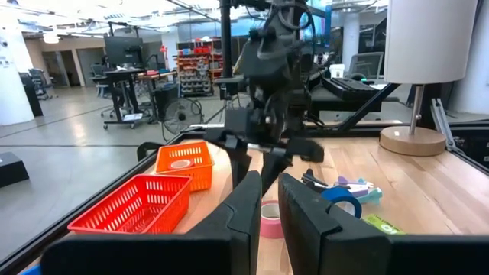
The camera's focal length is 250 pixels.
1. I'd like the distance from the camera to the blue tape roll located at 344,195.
That's 381 mm.
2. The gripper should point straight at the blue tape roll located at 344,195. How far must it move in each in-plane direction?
140 mm to the right and 155 mm down to line up with the blue tape roll located at 344,195.
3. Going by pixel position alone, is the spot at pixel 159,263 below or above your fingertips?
In the picture, the spot at pixel 159,263 is below the fingertips.
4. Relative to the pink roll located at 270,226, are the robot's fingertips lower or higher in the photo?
In the photo, the robot's fingertips appear higher than the pink roll located at 270,226.
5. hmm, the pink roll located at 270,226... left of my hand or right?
Right, that's it.
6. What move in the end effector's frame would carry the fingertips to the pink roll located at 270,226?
In the tool frame, the offset from the fingertips to the pink roll located at 270,226 is 27 mm to the right, 203 mm down and 220 mm forward.
